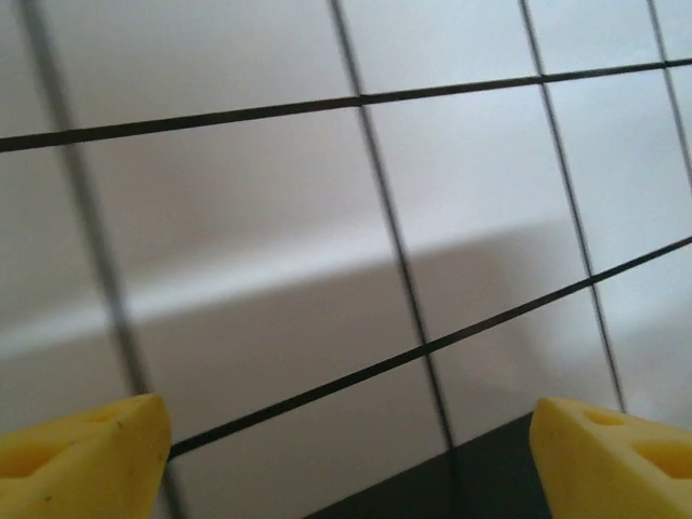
Between point column 670, row 226 and point column 240, row 199, how far is it in inches?
=> 9 inches
Less than 10 inches between the lens and point column 390, row 123? Yes or no?
=> yes
Give me the range from the camera to point column 24, row 174. (Unit: inches)
=> 5 inches
Say the depth of point column 670, row 226. (Unit: inches)
=> 9 inches
Give me the range from the camera to point column 186, row 267. (Unit: inches)
=> 5 inches
Quick one: depth of point column 301, row 375 in inches?
=> 6 inches
